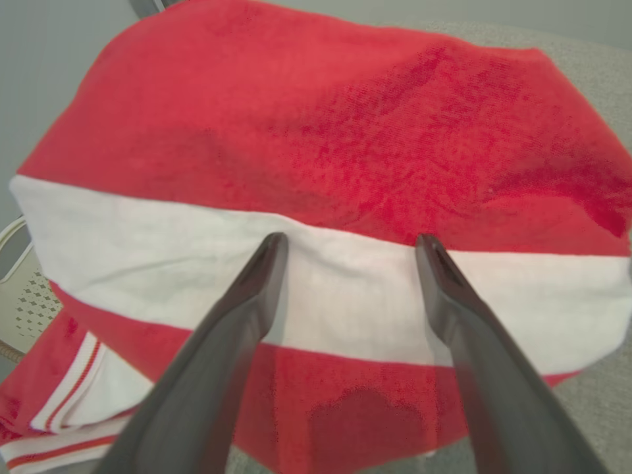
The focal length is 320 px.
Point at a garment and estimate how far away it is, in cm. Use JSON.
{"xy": [211, 165], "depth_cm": 10.1}
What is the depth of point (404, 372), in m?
0.097
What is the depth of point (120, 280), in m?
0.103
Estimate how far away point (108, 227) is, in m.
0.104
